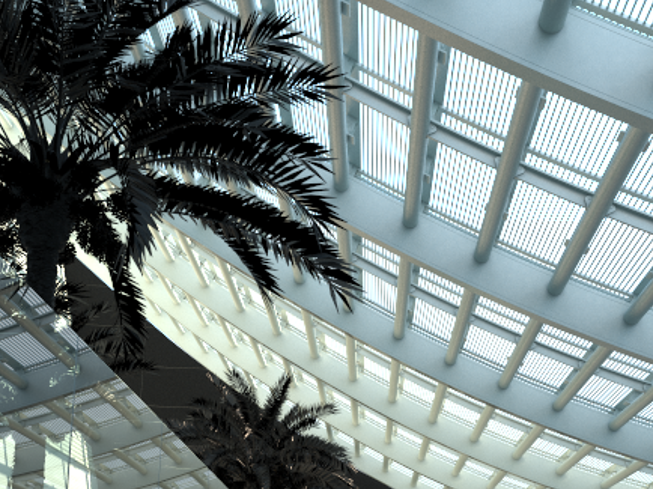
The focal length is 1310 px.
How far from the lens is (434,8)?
10408 millimetres

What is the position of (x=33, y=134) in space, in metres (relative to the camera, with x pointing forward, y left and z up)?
(10.74, 2.34, 0.86)

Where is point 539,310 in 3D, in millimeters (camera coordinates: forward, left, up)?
(15936, -2529, -807)

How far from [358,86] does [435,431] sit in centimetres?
1521

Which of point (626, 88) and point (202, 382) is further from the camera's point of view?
point (202, 382)

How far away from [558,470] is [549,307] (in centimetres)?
1188

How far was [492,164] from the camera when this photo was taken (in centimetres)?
1339

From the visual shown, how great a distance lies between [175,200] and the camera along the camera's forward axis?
35.0 ft

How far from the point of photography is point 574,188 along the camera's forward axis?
43.6 ft

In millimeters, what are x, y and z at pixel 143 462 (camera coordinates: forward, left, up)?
(8831, 1247, -1473)

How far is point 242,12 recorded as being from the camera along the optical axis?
13.1 m

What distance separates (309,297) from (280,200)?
4.29 meters

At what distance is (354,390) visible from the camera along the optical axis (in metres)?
28.0

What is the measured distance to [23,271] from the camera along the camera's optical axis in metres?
36.1

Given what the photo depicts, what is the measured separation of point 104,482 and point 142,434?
3.98 ft

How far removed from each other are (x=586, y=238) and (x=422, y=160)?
187cm

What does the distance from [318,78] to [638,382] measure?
385 inches

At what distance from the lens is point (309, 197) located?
10.2 metres

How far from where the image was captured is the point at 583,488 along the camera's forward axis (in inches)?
1074
